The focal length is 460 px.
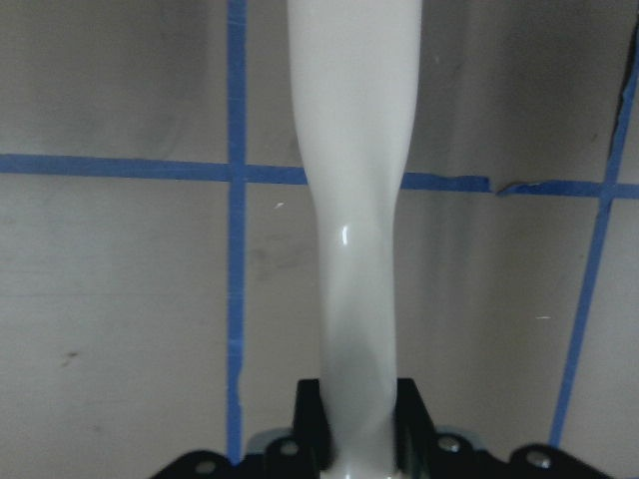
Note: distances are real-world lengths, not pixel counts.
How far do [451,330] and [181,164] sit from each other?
0.201 metres

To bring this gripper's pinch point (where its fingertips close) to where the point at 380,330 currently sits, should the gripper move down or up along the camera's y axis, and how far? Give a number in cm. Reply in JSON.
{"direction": "up", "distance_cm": 3.3}

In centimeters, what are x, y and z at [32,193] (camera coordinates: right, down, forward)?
(-15.4, -2.3, 24.1)

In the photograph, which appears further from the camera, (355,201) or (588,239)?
(588,239)

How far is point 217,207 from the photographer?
260 mm

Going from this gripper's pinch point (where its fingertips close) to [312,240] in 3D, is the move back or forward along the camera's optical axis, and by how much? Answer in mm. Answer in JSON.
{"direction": "forward", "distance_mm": 115}

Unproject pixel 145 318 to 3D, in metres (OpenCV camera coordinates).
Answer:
(-0.105, 0.048, 0.269)

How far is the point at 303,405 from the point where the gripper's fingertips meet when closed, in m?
0.030

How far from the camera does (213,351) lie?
0.282 m

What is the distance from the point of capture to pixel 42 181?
0.241m

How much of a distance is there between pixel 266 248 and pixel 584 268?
21.6 centimetres

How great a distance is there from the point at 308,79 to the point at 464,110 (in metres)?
0.168

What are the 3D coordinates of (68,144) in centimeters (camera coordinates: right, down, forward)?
(-13.3, -4.8, 23.8)

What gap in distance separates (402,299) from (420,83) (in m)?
0.132

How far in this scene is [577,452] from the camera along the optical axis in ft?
1.173

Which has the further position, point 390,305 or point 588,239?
point 588,239

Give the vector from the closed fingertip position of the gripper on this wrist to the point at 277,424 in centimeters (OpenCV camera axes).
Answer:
(-4.3, 6.4, 14.4)

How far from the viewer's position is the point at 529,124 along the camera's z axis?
28.0 cm

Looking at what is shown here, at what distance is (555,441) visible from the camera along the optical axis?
350mm

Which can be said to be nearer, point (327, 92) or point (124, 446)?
point (327, 92)

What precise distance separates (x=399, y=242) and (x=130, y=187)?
0.520ft

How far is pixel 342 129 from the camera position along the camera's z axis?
0.422 ft

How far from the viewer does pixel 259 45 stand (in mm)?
242

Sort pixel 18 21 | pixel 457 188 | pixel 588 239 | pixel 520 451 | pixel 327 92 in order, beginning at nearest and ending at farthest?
pixel 520 451, pixel 327 92, pixel 18 21, pixel 457 188, pixel 588 239

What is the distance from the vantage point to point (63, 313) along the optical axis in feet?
0.854

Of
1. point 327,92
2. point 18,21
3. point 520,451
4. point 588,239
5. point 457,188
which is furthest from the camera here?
point 588,239

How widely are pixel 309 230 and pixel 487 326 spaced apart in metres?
0.142
